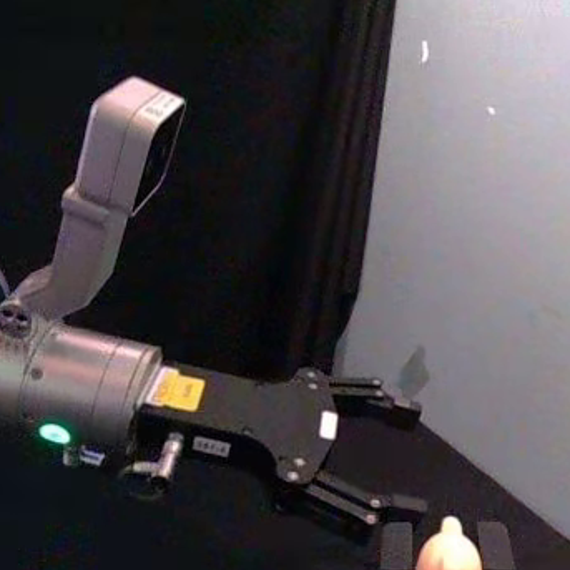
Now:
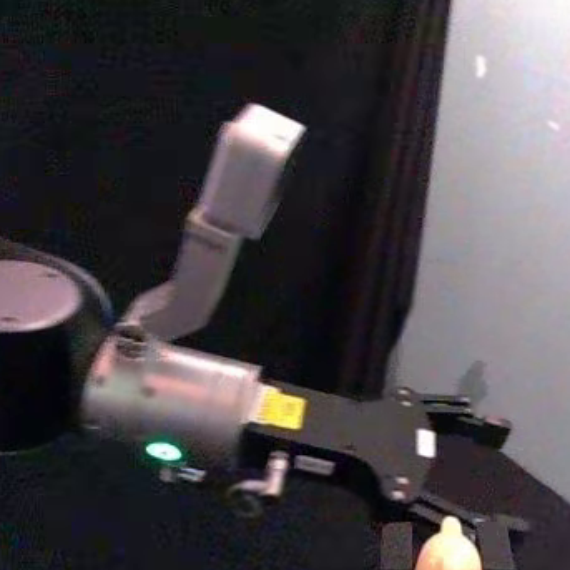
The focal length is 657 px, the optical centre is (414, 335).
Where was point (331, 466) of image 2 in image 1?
[227, 447]
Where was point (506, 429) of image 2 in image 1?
[416, 412]
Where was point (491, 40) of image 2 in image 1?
[434, 27]
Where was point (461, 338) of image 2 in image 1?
[404, 325]
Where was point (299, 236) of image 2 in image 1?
[244, 222]
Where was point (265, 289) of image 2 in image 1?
[208, 276]
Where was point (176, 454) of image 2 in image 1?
[66, 437]
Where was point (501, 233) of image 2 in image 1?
[442, 219]
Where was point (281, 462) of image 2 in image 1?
[176, 444]
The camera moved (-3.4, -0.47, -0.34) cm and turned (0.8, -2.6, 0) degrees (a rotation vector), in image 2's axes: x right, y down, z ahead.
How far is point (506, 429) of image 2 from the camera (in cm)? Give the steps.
Same point in image 1: (416, 412)
Lens distortion: small
Without the rotation = (416, 412) rotated by (-0.8, 2.6, 0) degrees = (446, 421)
Shift in x = 446 - 506 = -60 px
Pixels from centre = 446 - 414 = 32 px
Depth = (focal length · move right - pixels from centre · move ahead) / shift = (657 · (-3.4) - 32 · (-0.34)) / (-60) = (-2233.8 - (-10.88)) / (-60) = -2222.92 / (-60) = 37.0 cm
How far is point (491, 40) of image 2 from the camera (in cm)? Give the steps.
Same point in image 1: (434, 27)
Lens distortion: small
Without the rotation = (434, 27) rotated by (-0.8, 2.6, 0) degrees = (464, 37)
Shift in x = 464 - 491 = -27 px
Pixels from centre = 464 - 414 = 50 px
Depth = (focal length · move right - pixels from centre · move ahead) / shift = (657 · (-3.4) - 50 · (-0.34)) / (-27) = (-2233.8 - (-17)) / (-27) = -2216.8 / (-27) = 82.1 cm
